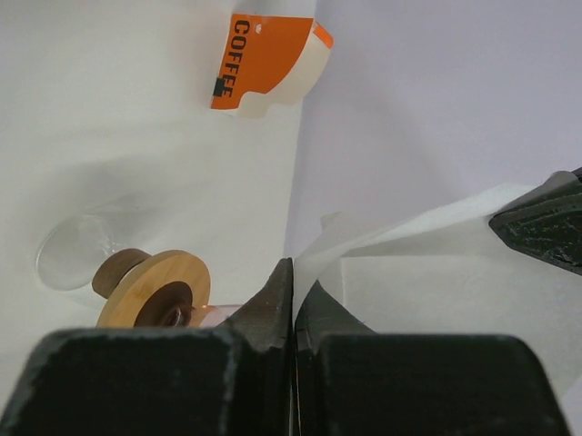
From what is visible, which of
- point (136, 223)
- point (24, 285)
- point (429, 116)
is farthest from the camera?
point (429, 116)

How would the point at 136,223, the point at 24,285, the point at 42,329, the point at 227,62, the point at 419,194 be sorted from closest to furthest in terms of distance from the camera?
the point at 24,285, the point at 42,329, the point at 136,223, the point at 227,62, the point at 419,194

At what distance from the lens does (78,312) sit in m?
0.40

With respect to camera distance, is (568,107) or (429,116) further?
(429,116)

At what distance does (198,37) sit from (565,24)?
48.0 centimetres

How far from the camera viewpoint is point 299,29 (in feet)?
1.33

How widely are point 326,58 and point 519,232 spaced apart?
39.1 centimetres

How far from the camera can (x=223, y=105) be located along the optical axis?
18.53 inches

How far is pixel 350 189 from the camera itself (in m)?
0.71

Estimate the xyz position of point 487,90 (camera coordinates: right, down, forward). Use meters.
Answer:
(0.294, -0.199, 0.537)

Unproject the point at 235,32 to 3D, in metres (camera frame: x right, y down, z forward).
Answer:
(-0.077, -0.244, 0.457)

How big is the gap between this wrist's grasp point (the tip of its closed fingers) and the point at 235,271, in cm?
53.9

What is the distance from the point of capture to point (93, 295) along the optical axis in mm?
414

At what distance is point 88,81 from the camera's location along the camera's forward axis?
1.097 feet

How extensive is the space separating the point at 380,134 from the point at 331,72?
149 millimetres

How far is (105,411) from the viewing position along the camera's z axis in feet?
0.10

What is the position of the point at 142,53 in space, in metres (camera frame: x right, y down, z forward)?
(-0.161, -0.177, 0.372)

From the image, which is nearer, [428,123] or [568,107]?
[568,107]

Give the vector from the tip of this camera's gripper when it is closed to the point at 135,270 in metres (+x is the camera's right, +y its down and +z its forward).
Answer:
(-0.125, 0.022, 0.129)

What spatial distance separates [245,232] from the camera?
661 mm

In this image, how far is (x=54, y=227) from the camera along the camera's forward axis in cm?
35.0

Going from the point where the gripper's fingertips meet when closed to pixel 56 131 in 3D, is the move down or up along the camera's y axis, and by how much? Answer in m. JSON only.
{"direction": "up", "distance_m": 0.099}

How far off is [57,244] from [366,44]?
0.55 meters

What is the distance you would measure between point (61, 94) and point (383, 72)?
0.49 meters

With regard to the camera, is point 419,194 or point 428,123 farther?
point 419,194

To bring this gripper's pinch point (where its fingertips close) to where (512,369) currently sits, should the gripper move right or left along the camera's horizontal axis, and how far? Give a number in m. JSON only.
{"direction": "right", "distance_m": 0.020}

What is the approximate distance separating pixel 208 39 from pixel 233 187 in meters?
0.23
